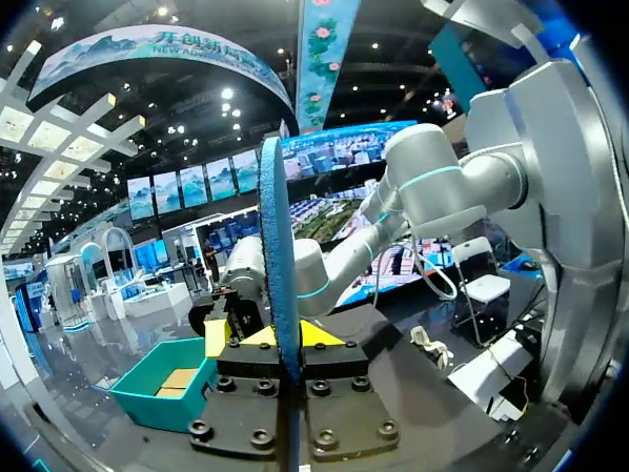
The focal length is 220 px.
Give the depth of the insole at (277, 253) relative to the camera. Measure in m. -> 0.07 m
How far back from the lens is pixel (320, 369) (m)? -> 0.07 m
What's the distance to pixel (201, 286) from the camera position (m)? -> 5.66 m
Which of these is closer to the viewer: pixel (474, 249) or pixel (193, 154)? -> pixel (474, 249)
Out of pixel (244, 368) and pixel (276, 121), which one is the farther away? -> pixel (276, 121)
In the actual world, pixel (193, 154) is how far from the insole at (277, 253) (m)? -> 7.42 m
Depth of pixel (117, 182) from the viewer (m)? -> 4.88 m
